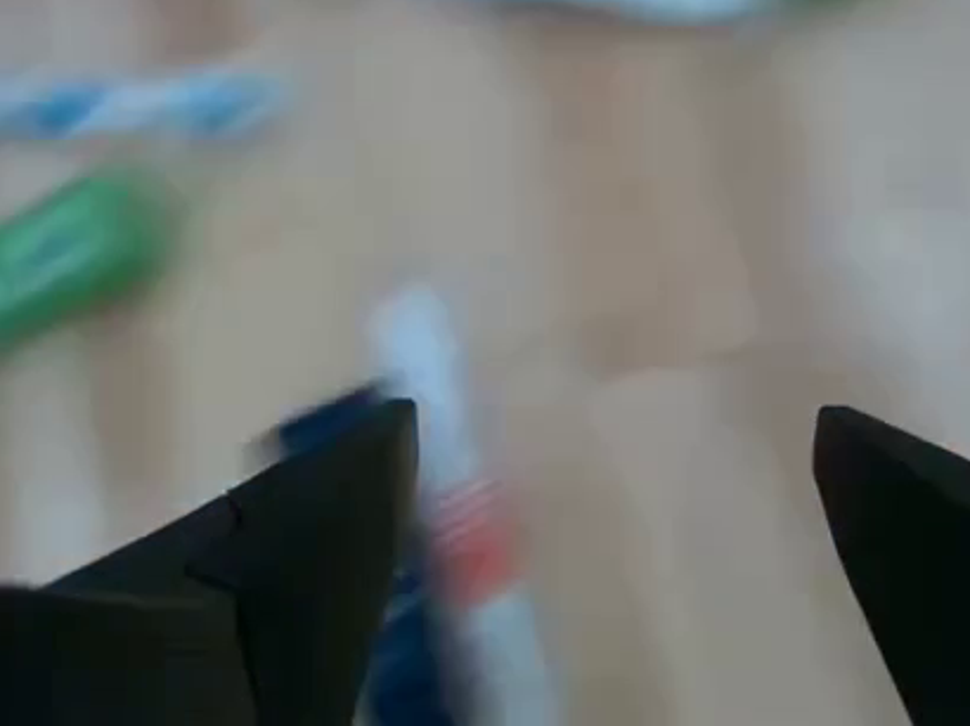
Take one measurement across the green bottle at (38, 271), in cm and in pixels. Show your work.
True size: about 3.5 cm
Endpoints: (11, 217), (61, 317)
Apparent size = sqrt((61 - 11)^2 + (317 - 217)^2) = 112 px
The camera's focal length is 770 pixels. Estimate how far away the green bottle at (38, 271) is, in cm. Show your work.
Depth = focal length * true size / apparent size = 770 * 3.5 / 112 = 24.1 cm
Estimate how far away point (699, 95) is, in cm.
22.8
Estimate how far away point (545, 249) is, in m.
0.23
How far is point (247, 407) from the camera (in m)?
0.25
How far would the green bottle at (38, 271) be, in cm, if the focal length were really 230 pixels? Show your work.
Depth = focal length * true size / apparent size = 230 * 3.5 / 112 = 7.2 cm
